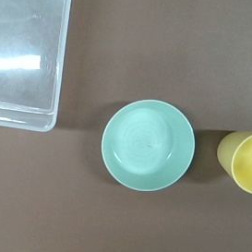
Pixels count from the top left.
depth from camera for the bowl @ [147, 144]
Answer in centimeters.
51.8

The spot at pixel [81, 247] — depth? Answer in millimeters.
525

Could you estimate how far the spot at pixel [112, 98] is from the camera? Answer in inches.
19.9

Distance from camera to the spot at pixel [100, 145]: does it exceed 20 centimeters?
Yes.

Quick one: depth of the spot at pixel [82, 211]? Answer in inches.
20.4

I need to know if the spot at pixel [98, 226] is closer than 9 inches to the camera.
No.

